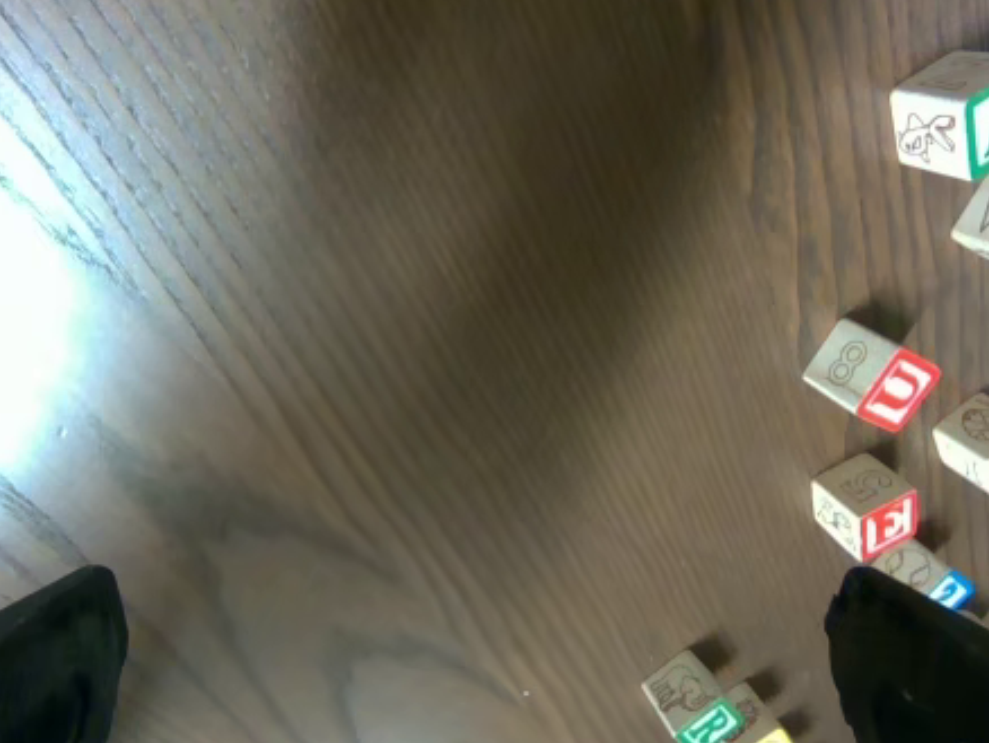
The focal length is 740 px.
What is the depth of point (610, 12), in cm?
21.4
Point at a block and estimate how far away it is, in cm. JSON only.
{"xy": [969, 102], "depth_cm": 23.2}
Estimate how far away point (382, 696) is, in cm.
31.1
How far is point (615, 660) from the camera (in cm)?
35.0
